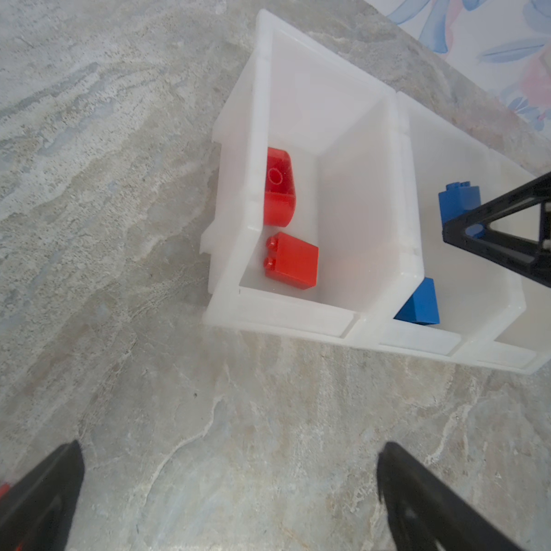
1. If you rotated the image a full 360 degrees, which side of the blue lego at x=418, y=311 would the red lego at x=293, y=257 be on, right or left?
left
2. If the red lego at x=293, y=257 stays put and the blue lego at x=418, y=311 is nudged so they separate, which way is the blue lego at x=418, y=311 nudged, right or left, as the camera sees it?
right
